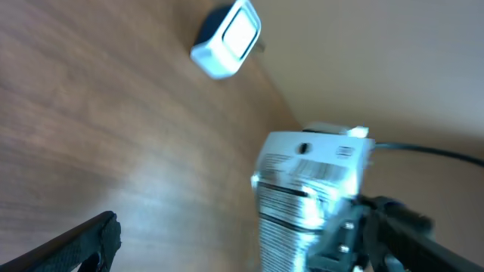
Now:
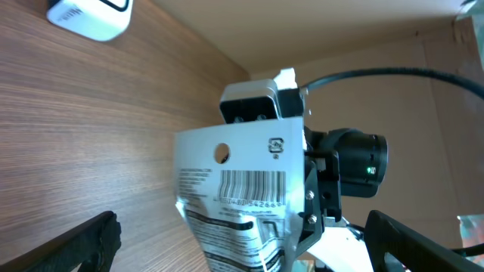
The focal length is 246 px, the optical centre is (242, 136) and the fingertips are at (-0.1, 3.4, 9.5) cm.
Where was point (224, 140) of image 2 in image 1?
[309, 141]
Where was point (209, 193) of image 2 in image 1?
[286, 169]
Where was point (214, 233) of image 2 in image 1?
[277, 198]
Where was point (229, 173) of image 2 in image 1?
[305, 160]
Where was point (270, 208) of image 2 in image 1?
[327, 187]
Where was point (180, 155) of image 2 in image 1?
[269, 145]
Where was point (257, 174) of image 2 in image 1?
[325, 165]
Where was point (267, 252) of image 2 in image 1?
[309, 222]
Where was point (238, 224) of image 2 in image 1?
[301, 191]
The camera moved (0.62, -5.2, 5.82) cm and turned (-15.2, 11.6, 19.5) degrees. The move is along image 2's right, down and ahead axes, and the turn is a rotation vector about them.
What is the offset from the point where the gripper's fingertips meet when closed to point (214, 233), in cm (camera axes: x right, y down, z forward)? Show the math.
Same point in image 1: (277, 198)
Lens distortion: small
With the camera's turn undone = (277, 198) rotated by (15.2, -11.6, -19.5) degrees = (234, 126)
Disparity in y = 126 - 233 = -107 px
Pixels from centre = 126 - 136 = -10 px
Depth = (focal length * move down - pixels from centre * move ahead) / disparity = (246 * (-5.2) - (-10) * 5.82) / (-107) = (-1279.2 - (-58.2)) / (-107) = -1221 / (-107) = 11.4 cm
Right of the camera = (x - centre x) * depth / focal length = (214 - 242) * 11.4 / 246 = -1.3 cm
Down from the camera = (y - centre y) * depth / focal length = (233 - 136) * 11.4 / 246 = 4.5 cm
Offset = (right, down, depth) - fingertips = (-1.3, 4.5, 11.4) - (-0.1, 3.4, 9.5) = (-1.2, 1.1, 1.9) cm
Is that point where the fingertips would close? no
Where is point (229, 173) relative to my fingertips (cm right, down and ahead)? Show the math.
Same point in image 1: (305, 160)
Lens distortion: small
With the camera's turn undone = (305, 160) rotated by (15.2, -11.6, -19.5) degrees = (248, 82)
Disparity in y = 82 - 173 = -91 px
Pixels from centre = 82 - 136 = -54 px
Depth = (focal length * move down - pixels from centre * move ahead) / disparity = (246 * (-5.2) - (-54) * 5.82) / (-91) = (-1279.2 - (-314.28)) / (-91) = -964.92 / (-91) = 10.6 cm
Right of the camera = (x - centre x) * depth / focal length = (229 - 242) * 10.6 / 246 = -0.6 cm
Down from the camera = (y - centre y) * depth / focal length = (173 - 136) * 10.6 / 246 = 1.6 cm
Offset = (right, down, depth) - fingertips = (-0.6, 1.6, 10.6) - (-0.1, 3.4, 9.5) = (-0.5, -1.8, 1.1) cm
Is that point where the fingertips would close? no
